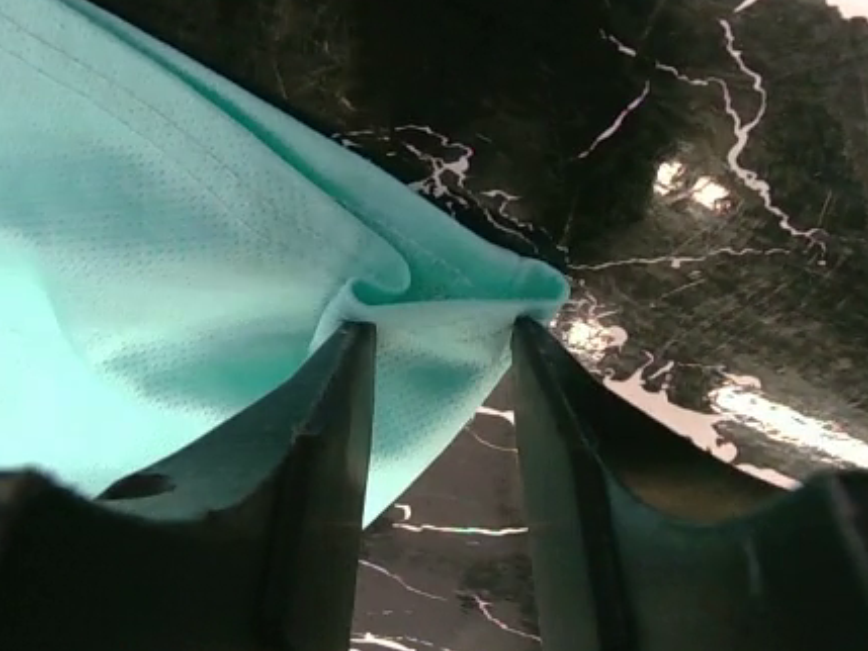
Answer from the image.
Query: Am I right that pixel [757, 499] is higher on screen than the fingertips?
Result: no
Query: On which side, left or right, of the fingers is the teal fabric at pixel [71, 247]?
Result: left
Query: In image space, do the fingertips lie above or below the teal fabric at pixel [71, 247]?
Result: below
